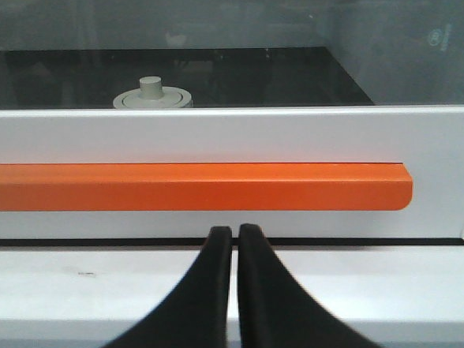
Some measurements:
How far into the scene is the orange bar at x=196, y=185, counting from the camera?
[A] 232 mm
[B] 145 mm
[A]
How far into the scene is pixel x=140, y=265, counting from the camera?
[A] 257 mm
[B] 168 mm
[A]
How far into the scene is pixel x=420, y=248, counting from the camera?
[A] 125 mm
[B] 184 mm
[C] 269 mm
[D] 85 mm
[C]
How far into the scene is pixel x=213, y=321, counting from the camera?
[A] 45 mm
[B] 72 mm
[B]
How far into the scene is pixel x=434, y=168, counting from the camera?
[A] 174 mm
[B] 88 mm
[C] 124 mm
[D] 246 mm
[D]
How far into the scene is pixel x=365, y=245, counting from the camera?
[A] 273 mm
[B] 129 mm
[A]
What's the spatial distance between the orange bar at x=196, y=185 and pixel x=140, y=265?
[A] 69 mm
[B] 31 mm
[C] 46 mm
[A]
